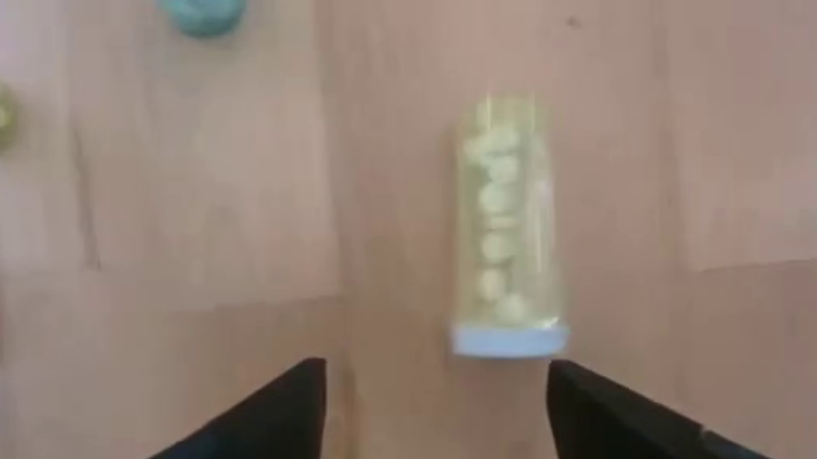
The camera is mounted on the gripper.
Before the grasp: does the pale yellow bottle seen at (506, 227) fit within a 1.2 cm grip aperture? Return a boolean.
False

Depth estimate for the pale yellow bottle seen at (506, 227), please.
14.3 cm.

